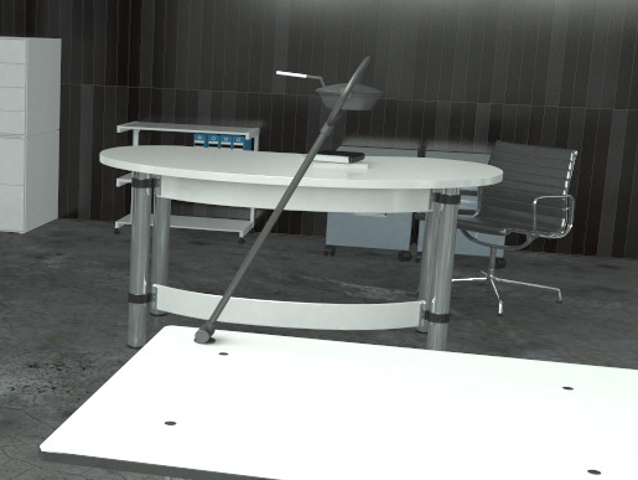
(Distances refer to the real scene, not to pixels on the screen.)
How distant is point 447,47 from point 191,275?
2.17 m

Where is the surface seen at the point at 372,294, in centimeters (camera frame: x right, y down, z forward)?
(26, 27, 544)

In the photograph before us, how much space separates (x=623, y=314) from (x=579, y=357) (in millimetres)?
885

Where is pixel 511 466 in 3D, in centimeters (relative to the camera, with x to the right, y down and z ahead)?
(26, 31, 156)

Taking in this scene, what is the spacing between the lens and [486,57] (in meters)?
6.59

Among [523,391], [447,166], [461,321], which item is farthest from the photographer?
[461,321]

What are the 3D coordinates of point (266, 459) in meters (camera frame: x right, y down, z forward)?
(-0.07, 0.30, 1.52)

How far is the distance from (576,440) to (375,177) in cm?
235

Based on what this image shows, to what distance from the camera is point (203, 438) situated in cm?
158

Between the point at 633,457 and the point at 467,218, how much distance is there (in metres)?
3.76

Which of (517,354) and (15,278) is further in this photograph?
(15,278)

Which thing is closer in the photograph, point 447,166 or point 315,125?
point 447,166

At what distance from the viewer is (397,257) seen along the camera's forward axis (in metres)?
6.41

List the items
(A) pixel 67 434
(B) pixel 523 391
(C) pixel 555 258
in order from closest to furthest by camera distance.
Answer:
(A) pixel 67 434 → (B) pixel 523 391 → (C) pixel 555 258

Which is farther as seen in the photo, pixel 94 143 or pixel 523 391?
pixel 94 143

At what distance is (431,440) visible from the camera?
1635 millimetres

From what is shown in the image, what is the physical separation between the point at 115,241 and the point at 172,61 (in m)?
1.22

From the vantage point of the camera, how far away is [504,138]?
6661mm

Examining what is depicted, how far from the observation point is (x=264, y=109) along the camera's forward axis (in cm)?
678

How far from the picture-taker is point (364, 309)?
13.5ft

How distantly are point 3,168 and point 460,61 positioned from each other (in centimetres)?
279

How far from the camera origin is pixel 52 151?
683 centimetres

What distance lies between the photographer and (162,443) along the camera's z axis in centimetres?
155
